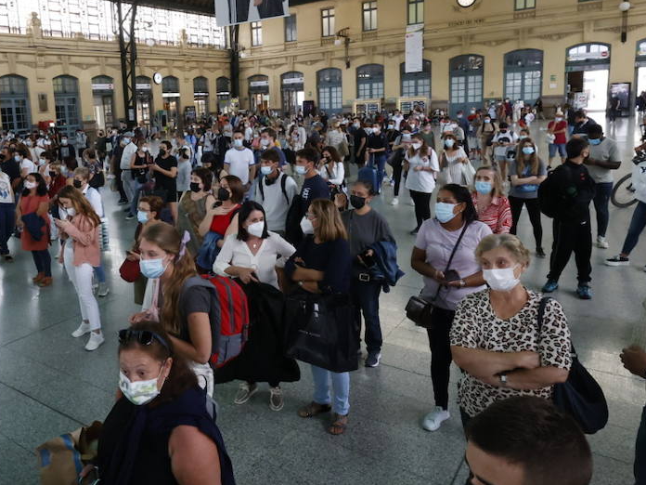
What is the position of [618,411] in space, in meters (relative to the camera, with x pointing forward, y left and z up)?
(4.21, -1.92, -1.10)

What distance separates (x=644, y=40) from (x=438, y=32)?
10.5 m

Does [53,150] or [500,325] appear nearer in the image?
[500,325]

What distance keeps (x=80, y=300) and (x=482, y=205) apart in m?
4.10

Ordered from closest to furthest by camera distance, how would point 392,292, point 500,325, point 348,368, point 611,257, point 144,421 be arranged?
point 144,421 < point 500,325 < point 348,368 < point 392,292 < point 611,257

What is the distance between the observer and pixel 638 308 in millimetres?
5997

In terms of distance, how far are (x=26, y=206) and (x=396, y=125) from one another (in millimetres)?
15066

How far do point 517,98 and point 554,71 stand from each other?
92.1 inches

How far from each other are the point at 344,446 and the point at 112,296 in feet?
11.6

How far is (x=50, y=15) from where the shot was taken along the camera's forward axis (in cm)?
2561

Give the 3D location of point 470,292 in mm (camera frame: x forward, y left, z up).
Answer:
(3753, -908, -298)

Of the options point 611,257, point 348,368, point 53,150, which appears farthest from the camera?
point 53,150

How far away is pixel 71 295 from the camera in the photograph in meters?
5.80

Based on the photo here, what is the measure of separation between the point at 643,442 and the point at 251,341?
2001 millimetres

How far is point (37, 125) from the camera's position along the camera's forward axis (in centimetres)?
2527

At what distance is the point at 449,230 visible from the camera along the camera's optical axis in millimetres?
3921

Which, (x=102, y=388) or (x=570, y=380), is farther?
(x=102, y=388)

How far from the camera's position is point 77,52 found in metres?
27.3

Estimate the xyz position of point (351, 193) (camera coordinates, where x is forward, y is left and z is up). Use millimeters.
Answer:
(4214, -179, 410)

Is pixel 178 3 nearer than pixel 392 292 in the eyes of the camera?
No

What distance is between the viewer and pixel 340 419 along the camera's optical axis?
3760 millimetres

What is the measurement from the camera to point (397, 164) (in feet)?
39.3

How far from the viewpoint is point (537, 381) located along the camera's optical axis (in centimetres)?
251
